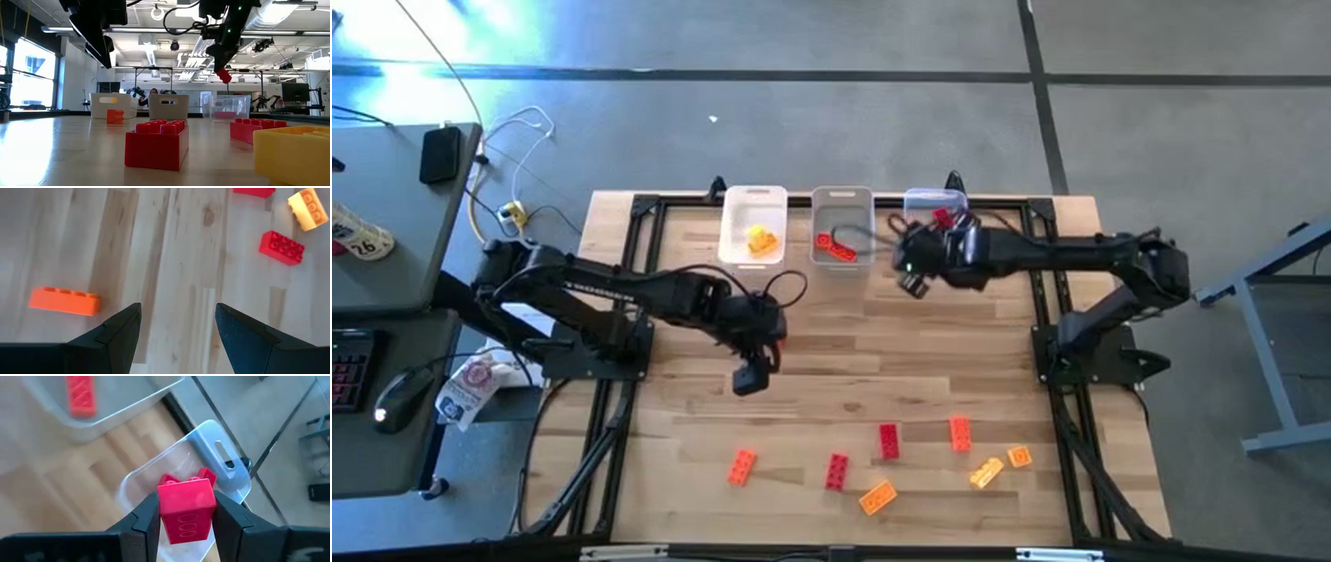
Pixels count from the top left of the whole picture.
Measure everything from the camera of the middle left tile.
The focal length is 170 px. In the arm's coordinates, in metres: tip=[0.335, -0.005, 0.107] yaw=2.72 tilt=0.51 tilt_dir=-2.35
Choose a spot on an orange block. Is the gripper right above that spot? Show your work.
Orange block: at (65, 300)
Where the gripper would land: (157, 308)
Offset right in the picture ≈ -0.105 m
Offset up in the picture ≈ 0.010 m
Picture right, in the arm's axes = (cos(yaw), sin(yaw)) = (cos(2.72), sin(2.72)) = (-0.912, 0.409)
Picture up, in the arm's axes = (-sin(yaw), cos(yaw)) = (-0.409, -0.912)
Move = offset right × picture right + offset up × picture up = -0.105 × (-0.912, 0.409) + 0.010 × (-0.409, -0.912) = (0.092, -0.052) m
Target = tip + move = (0.335, -0.005) + (0.092, -0.052) = (0.427, -0.057) m
Length of the move = √(0.092² + (-0.052)²) = 0.106 m
Lined up (within 0.02 m)? 0.106 ≥ 0.02, so no
